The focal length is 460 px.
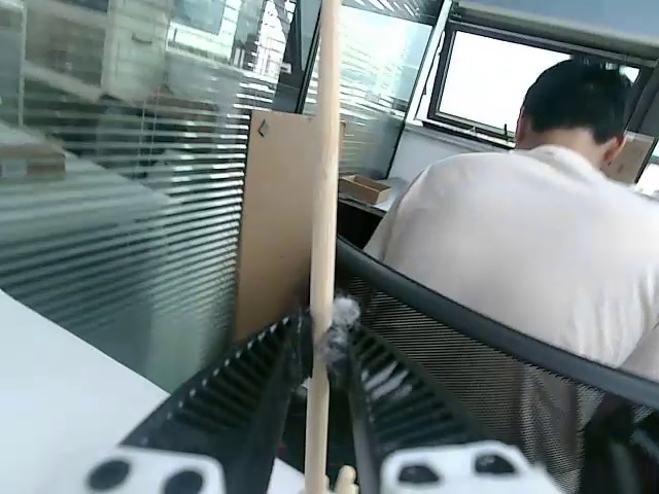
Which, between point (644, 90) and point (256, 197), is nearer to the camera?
point (256, 197)

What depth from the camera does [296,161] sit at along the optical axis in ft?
4.07

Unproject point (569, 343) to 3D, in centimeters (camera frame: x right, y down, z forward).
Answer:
(29.6, 12.3, 60.0)

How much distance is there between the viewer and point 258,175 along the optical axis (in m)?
1.13

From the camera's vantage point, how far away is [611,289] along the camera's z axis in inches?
23.73

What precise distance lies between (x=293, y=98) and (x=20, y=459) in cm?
109.8

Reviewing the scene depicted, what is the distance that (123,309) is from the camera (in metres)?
1.02

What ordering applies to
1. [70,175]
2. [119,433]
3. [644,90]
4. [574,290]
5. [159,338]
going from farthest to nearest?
[644,90], [159,338], [70,175], [574,290], [119,433]

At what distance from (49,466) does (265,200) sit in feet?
2.80

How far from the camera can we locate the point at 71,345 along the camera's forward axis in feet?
1.74

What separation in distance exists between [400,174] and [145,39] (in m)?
1.65

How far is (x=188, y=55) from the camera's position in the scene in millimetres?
957

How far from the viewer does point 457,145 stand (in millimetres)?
2298

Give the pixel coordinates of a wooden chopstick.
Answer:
[325,154]

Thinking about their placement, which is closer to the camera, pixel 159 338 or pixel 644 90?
pixel 159 338

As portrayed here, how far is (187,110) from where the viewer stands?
39.48 inches

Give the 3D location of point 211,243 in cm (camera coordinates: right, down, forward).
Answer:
(-33.1, -1.0, 120.1)

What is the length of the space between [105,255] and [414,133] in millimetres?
1731
